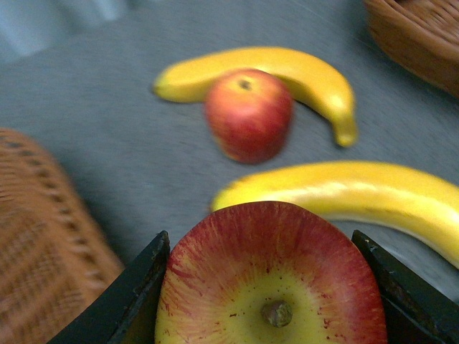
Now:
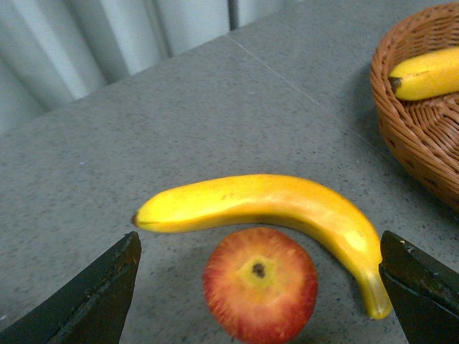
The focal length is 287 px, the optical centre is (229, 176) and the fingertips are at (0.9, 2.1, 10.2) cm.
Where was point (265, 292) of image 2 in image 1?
[248, 96]
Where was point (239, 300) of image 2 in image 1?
[229, 102]
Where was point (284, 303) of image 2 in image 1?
[262, 103]
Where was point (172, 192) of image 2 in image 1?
[184, 63]
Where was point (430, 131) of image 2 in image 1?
[424, 15]
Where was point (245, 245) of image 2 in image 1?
[237, 72]
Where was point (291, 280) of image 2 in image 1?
[270, 90]
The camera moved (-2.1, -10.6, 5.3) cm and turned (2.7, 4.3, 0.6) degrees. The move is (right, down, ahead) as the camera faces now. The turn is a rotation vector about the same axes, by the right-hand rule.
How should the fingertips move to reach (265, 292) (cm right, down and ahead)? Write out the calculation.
Match in image 1: (248, 96)
Lens distortion: small
With the camera's turn undone = (248, 96) rotated by (-2.7, -4.3, -0.6) degrees = (226, 110)
Disparity in y = 110 - 292 = -182 px
Pixels from centre = 110 - 176 = -66 px
Depth = (focal length × move down - pixels from centre × move ahead) / disparity = (287 × (-10.6) - (-66) × 5.3) / (-182) = (-3042.2 - (-349.8)) / (-182) = -2692.4 / (-182) = 14.8 cm
Right of the camera = (x - centre x) × depth / focal length = (265 - 229) × 14.8 / 287 = 1.9 cm
Down from the camera = (y - centre y) × depth / focal length = (292 - 176) × 14.8 / 287 = 6.0 cm
From the fingertips = (right, down, depth) - fingertips = (1.9, 6.0, 14.8) - (0.9, 2.1, 10.2) = (1.0, 3.9, 4.6) cm
Is that point where the fingertips would close? no
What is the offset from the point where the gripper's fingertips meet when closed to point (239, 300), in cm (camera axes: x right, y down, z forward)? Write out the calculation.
Match in image 1: (229, 102)
Lens distortion: small
With the camera's turn undone = (229, 102) rotated by (-2.7, -4.3, -0.6) degrees = (207, 116)
Disparity in y = 116 - 300 = -184 px
Pixels from centre = 116 - 176 = -60 px
Depth = (focal length × move down - pixels from centre × move ahead) / disparity = (287 × (-10.6) - (-60) × 5.3) / (-184) = (-3042.2 - (-318)) / (-184) = -2724.2 / (-184) = 14.8 cm
Right of the camera = (x - centre x) × depth / focal length = (239 - 229) × 14.8 / 287 = 0.5 cm
Down from the camera = (y - centre y) × depth / focal length = (300 - 176) × 14.8 / 287 = 6.4 cm
From the fingertips = (right, down, depth) - fingertips = (0.5, 6.4, 14.8) - (0.9, 2.1, 10.2) = (-0.4, 4.3, 4.6) cm
Is that point where the fingertips would close? no
